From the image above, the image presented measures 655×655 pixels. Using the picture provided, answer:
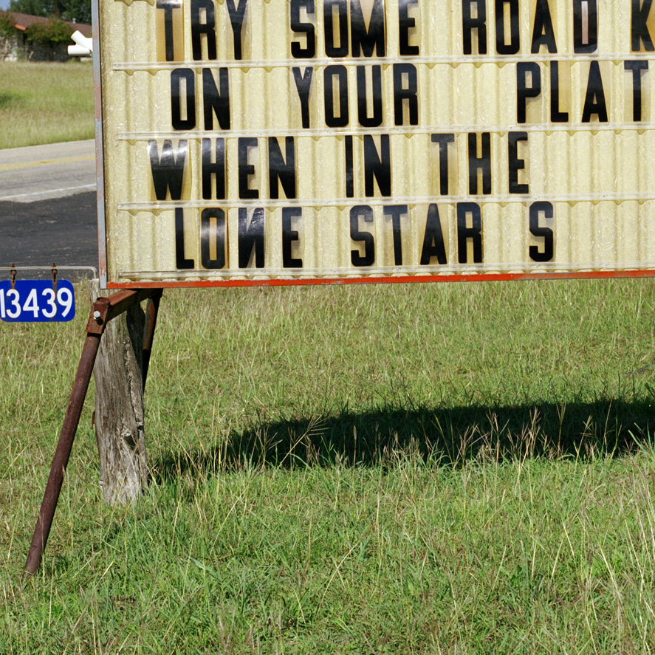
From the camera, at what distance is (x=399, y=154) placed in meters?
6.08

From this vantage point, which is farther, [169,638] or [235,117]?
[235,117]

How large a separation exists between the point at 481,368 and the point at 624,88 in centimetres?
342

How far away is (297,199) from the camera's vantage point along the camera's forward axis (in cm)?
615

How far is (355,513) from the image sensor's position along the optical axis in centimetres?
576

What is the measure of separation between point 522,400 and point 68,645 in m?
4.05

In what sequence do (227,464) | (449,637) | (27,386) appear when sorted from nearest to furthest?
(449,637) → (227,464) → (27,386)

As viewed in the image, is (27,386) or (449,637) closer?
(449,637)

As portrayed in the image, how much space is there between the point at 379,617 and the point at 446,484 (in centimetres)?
152

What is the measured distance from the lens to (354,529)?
5.60 m

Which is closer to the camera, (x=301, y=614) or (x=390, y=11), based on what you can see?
(x=301, y=614)

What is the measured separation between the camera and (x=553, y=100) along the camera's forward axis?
19.7 ft

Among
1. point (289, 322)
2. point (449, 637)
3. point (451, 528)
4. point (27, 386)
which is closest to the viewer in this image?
point (449, 637)

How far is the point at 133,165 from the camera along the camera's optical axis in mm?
6174

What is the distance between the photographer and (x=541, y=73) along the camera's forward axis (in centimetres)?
597

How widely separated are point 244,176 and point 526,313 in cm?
520

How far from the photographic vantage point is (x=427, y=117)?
6.04 metres

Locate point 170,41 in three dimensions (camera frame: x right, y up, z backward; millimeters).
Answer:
(-780, 1424, -6080)

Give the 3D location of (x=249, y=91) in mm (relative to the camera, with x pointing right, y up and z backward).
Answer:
(-393, 1183, -6099)

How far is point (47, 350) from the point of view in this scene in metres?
10.6

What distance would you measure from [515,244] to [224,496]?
189 cm

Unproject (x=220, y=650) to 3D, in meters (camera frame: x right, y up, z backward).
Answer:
(-0.38, -1.15, -4.57)

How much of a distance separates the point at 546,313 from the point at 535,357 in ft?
5.35
